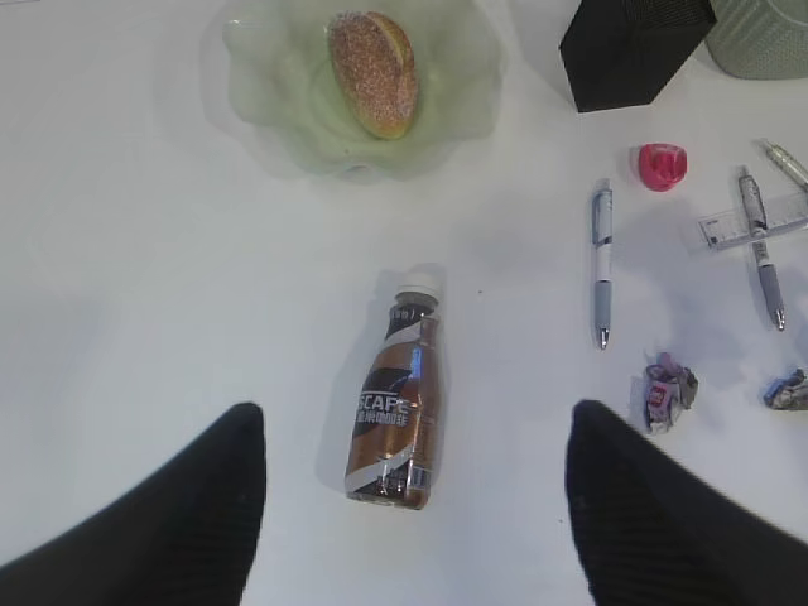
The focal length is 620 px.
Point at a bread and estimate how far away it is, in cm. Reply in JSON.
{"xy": [371, 51], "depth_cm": 48.1}
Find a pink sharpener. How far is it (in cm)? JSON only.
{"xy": [663, 163], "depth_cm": 53.3}
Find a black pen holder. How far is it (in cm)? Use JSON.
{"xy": [624, 47], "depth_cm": 47.7}
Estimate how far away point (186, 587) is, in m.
0.08
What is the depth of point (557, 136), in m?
0.55
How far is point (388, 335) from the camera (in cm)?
44.9
